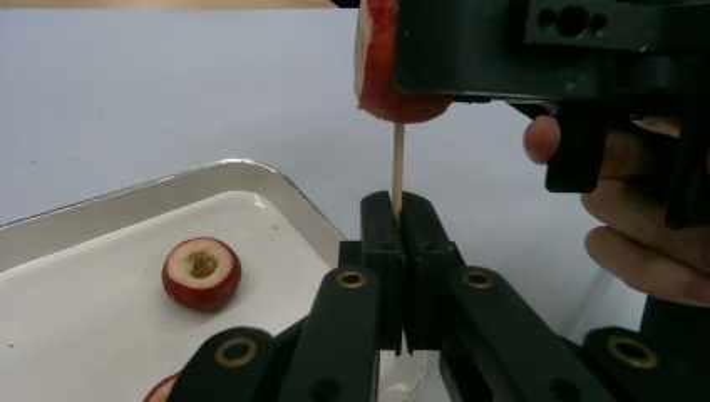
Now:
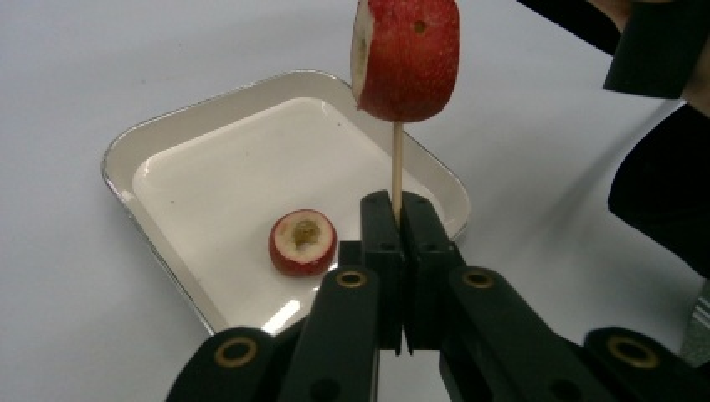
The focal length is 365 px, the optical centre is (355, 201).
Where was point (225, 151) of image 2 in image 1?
[119, 262]
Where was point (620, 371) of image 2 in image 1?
on the gripper
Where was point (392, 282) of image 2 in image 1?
on the gripper
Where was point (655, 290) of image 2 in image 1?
out of view
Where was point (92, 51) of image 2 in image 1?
out of view
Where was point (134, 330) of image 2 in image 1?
out of view
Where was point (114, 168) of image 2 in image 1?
out of view
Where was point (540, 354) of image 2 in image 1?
on the gripper
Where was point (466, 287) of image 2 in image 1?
on the gripper
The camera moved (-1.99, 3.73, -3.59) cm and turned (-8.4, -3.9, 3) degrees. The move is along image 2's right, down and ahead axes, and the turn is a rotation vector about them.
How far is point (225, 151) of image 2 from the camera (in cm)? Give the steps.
Match in image 1: (119, 262)
Lens distortion: small
Corrected for the turn = (119, 262) rotated by (8.4, 3.9, -3) degrees = (158, 218)
Shift in x = 158 − 225 = -67 px
Pixels from centre = 158 − 355 = -197 px
Depth = (focal length × move right − pixels from centre × move ahead) ÷ shift = (365 × (-1.99) − (-197) × (-3.59)) ÷ (-67) = (-726.35 − 707.23) ÷ (-67) = -1433.58 ÷ (-67) = 21.4 cm
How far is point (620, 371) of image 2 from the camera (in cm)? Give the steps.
Match in image 1: it moves with the camera, so can't triangulate
Depth ≈ 5.2 cm
